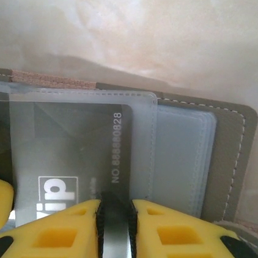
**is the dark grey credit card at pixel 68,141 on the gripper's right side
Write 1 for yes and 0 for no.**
0

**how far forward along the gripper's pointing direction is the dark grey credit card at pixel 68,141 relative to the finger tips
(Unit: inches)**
0.4

